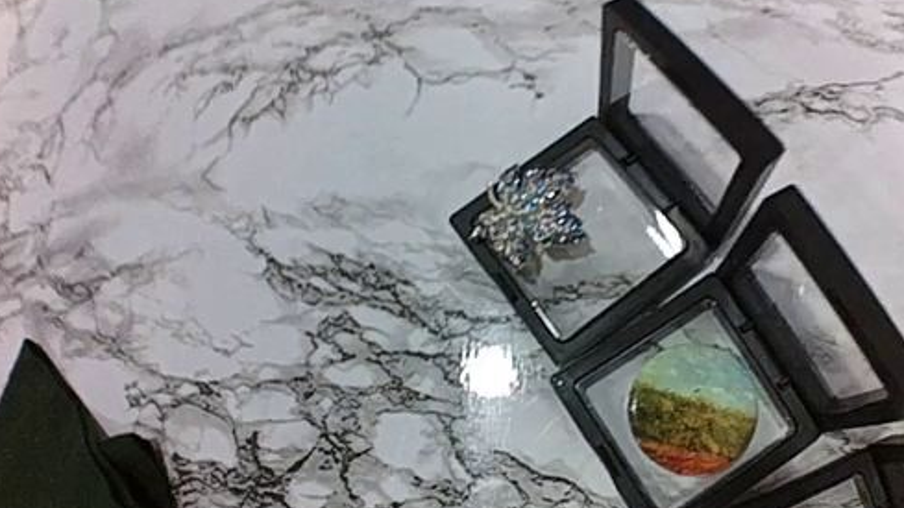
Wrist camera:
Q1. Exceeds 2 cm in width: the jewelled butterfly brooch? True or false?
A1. True

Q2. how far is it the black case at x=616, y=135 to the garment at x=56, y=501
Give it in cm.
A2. 29.3 cm

